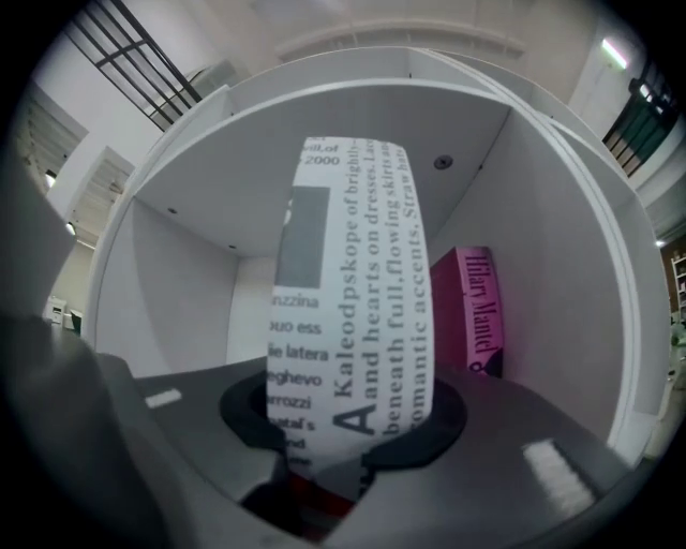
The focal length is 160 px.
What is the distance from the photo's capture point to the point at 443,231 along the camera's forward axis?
0.179 m

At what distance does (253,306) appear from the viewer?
28.8cm

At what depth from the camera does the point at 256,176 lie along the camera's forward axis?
11.9cm

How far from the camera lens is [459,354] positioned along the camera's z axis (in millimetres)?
90

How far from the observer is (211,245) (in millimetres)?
251

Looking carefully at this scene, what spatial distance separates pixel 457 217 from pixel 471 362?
5.34 inches

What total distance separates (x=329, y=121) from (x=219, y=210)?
0.167 metres

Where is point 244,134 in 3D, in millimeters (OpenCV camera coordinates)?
(-68, -95, 80)

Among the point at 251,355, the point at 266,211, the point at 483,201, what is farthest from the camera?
the point at 251,355

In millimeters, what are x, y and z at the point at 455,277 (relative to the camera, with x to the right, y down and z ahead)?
(79, 4, 103)

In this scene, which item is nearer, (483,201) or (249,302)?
(483,201)

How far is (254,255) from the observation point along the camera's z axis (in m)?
0.307

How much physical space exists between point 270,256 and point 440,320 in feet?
0.987

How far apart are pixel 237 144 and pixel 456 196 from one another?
190 mm

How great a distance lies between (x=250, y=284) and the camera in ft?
0.989

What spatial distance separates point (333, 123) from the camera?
0.261 ft

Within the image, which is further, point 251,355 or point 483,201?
point 251,355

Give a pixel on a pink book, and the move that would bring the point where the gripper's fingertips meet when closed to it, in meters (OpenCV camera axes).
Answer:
(481,312), offset (0.097, -0.026, -0.021)
